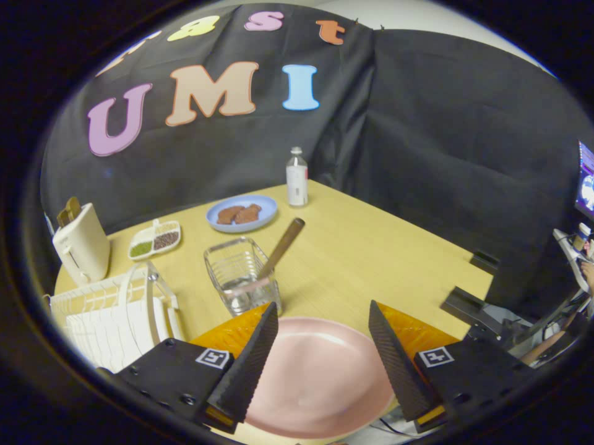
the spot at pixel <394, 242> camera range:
43 cm
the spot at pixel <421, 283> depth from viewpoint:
29 cm
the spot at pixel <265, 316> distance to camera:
12 cm
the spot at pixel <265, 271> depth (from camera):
22 cm
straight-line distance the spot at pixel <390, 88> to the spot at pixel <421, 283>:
107 cm
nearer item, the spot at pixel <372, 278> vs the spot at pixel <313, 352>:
The spot at pixel <313, 352>
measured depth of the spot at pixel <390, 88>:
75 cm
